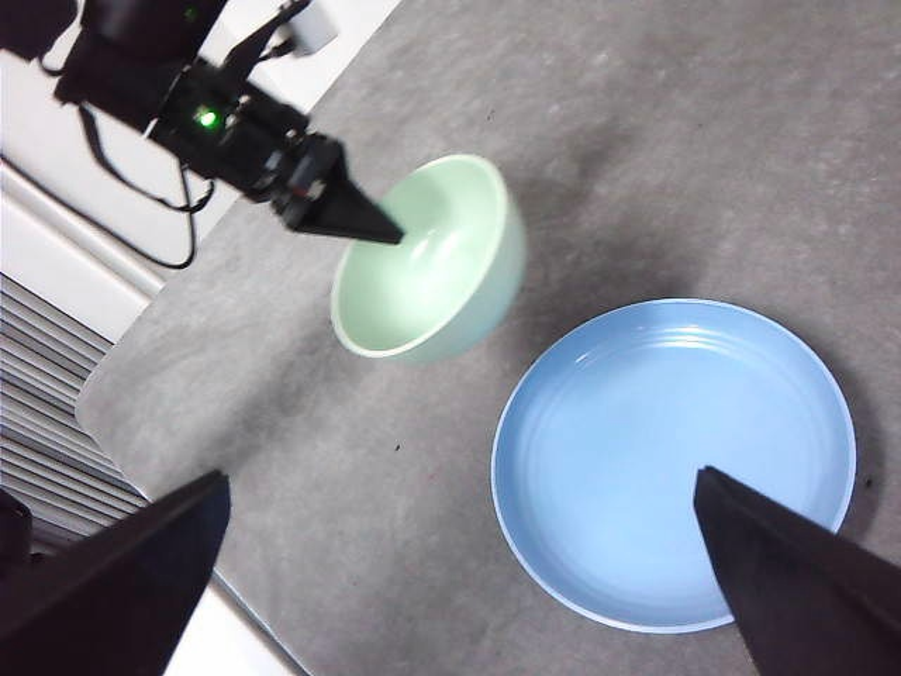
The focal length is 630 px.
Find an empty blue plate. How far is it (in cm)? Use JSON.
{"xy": [676, 459], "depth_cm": 36.8}
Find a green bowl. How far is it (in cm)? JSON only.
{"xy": [430, 268], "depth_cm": 44.2}
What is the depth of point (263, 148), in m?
0.37
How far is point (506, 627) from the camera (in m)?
0.37
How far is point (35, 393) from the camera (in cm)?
132.1
